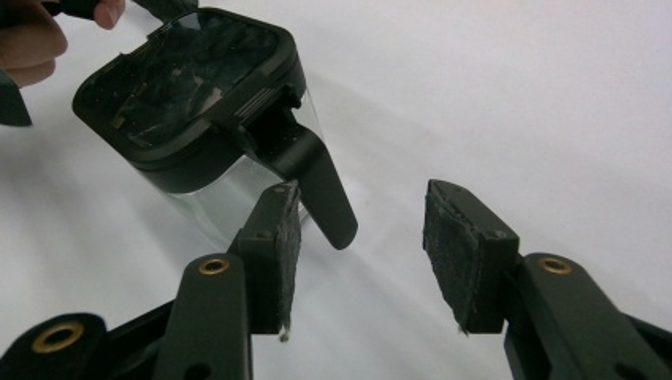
**Question:** From this vantage point, how far off is the spot at pixel column 22, row 307? Roughly is fine.
**Answer:** Roughly 0.18 m.

**Question:** distance camera the lid at column 190, row 87
Roughly is fine. It may not be in the frame, in which case answer can't see it.
**Answer:** I'd say 0.12 m.

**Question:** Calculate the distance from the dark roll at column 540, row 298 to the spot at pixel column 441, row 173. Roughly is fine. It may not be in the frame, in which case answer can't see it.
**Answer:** can't see it

**Question:** distance from camera to the spot at pixel column 281, row 146? Roughly is fine.
**Answer:** It's roughly 0.11 m from the lens.

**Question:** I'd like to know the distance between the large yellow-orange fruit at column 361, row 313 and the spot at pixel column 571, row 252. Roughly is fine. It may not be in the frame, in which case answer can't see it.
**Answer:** can't see it

